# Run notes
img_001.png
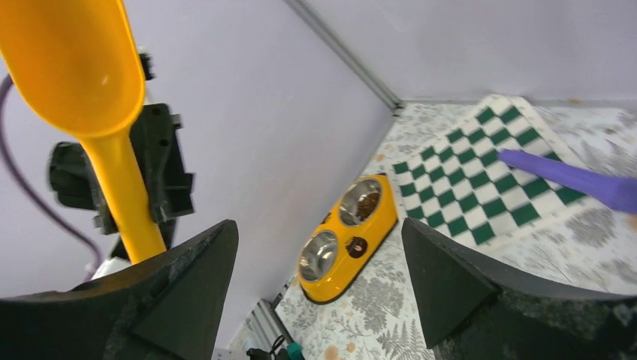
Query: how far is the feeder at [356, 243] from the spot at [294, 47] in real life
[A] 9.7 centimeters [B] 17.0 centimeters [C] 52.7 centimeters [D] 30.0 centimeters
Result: [C]
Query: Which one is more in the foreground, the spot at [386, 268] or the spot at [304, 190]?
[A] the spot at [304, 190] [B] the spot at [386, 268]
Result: [B]
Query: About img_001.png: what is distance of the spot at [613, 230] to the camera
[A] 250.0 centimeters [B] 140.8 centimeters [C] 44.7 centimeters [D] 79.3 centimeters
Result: [C]
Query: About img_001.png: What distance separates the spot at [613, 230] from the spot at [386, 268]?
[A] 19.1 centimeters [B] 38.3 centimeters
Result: [B]
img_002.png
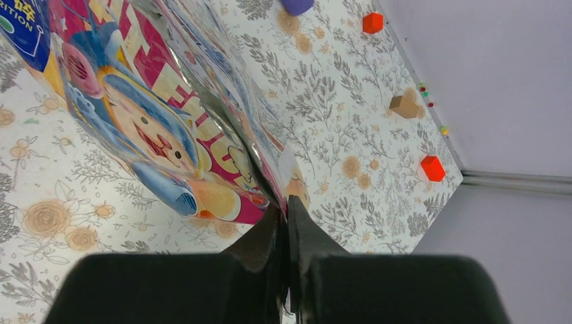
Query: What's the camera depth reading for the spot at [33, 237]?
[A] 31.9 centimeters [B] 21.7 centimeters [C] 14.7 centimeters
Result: [A]
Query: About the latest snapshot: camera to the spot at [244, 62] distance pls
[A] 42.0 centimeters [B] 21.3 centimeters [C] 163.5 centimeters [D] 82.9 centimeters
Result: [A]
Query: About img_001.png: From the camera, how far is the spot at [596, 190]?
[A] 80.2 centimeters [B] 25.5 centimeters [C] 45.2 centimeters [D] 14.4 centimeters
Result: [C]
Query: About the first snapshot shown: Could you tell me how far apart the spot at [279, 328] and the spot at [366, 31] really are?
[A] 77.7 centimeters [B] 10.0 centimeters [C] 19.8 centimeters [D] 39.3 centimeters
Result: [A]
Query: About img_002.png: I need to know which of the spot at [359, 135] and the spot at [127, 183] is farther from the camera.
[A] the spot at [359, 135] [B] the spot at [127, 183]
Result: [A]
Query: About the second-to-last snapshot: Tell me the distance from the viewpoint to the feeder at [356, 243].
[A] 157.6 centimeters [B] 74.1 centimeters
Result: [B]
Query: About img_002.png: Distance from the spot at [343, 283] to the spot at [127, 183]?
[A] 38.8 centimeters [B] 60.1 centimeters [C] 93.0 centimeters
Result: [A]
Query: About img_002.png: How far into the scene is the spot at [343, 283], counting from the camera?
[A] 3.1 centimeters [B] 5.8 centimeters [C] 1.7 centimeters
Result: [A]
